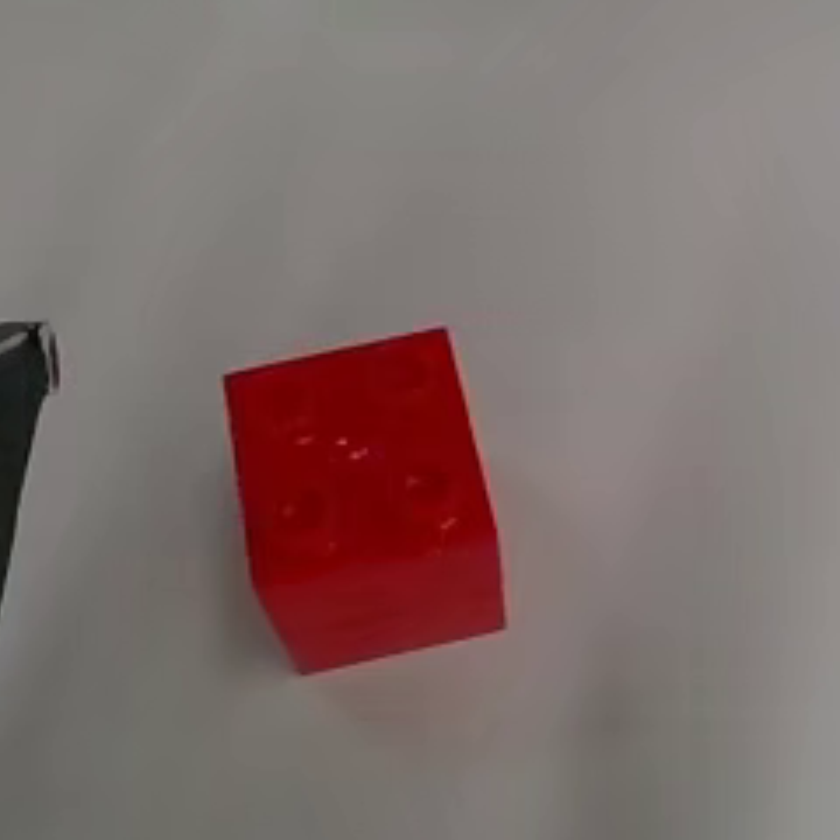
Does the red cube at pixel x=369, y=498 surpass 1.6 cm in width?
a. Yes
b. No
a
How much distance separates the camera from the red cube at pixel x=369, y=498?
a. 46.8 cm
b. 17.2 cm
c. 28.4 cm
b
